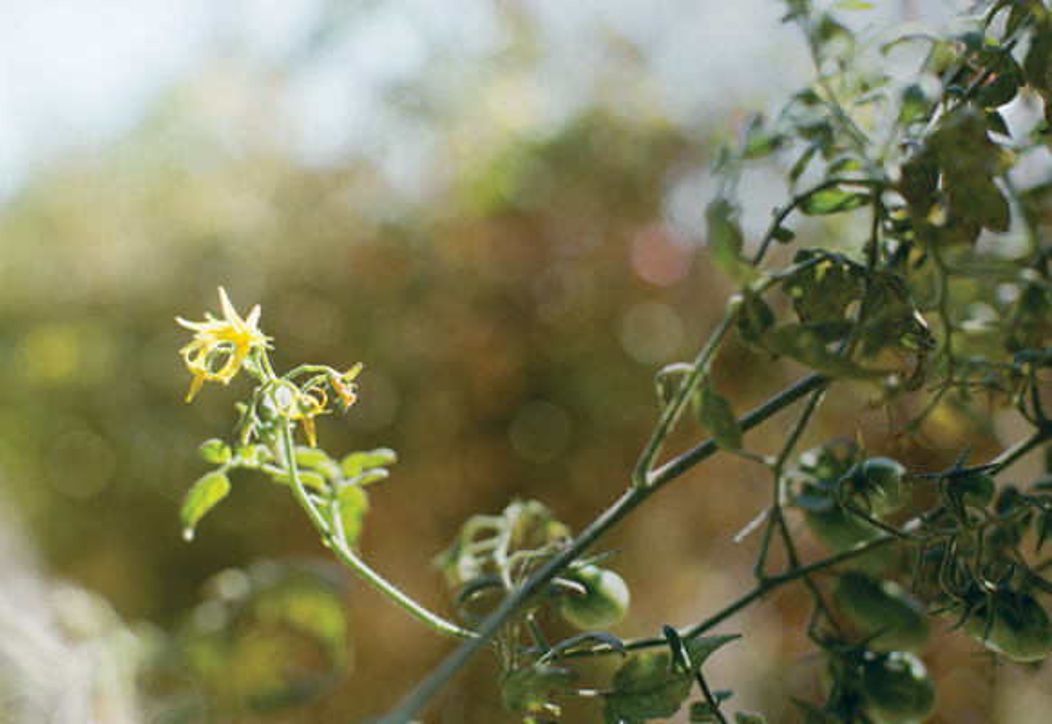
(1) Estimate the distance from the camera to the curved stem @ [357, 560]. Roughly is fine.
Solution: I'd say 0.18 m.
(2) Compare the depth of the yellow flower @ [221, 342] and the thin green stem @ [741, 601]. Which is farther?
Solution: That would be the thin green stem.
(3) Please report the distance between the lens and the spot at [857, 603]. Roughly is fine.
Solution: The camera is 0.25 m from the spot at [857, 603].
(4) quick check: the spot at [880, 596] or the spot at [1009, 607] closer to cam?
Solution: The spot at [1009, 607], by the look of it.
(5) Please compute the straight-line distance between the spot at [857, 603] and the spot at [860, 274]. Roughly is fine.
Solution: 0.12 m
